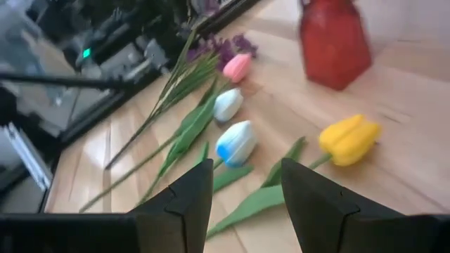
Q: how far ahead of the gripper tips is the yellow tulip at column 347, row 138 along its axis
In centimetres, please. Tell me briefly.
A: About 6.2 centimetres, forward only.
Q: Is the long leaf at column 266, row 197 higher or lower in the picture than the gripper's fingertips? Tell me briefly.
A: In the picture, the long leaf at column 266, row 197 appears lower than the gripper's fingertips.
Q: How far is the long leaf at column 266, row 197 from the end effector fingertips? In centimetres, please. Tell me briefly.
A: About 8.9 centimetres.
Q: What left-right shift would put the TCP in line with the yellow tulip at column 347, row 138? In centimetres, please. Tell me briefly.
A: Around 8.1 centimetres to the right.
